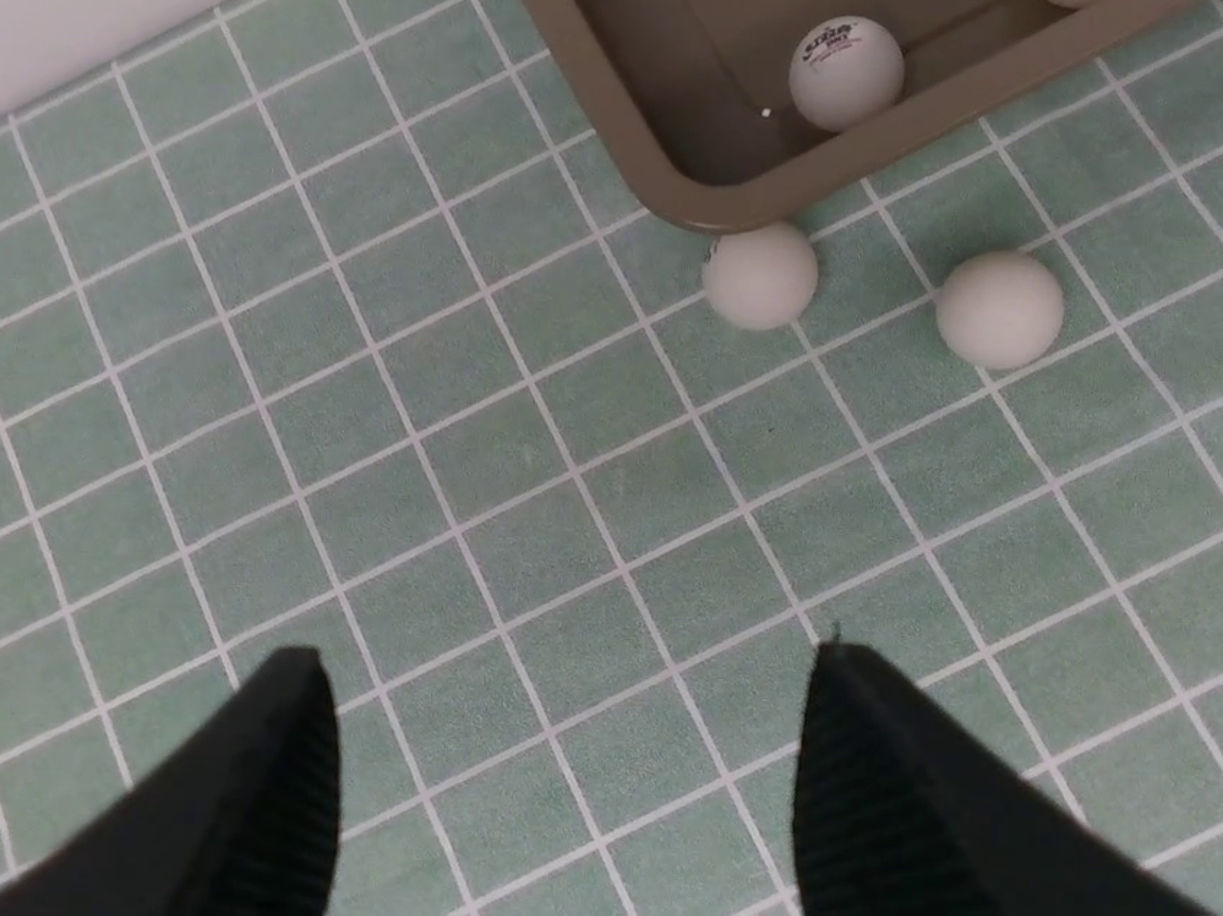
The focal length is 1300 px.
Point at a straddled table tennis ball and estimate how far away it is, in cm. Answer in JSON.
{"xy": [1002, 296], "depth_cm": 42.9}
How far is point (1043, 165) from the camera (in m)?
0.475
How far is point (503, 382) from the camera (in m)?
0.484
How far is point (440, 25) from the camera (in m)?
0.526
